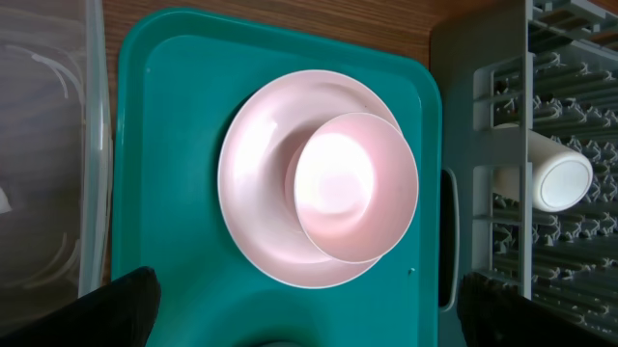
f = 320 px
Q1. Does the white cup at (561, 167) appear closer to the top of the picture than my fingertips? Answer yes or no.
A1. yes

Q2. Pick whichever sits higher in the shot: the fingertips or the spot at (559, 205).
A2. the spot at (559, 205)

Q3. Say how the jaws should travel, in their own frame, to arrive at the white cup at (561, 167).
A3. 21.4 centimeters to the right, then 3.8 centimeters down, then 17.0 centimeters forward

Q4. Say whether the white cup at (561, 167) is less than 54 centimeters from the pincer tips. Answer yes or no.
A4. yes

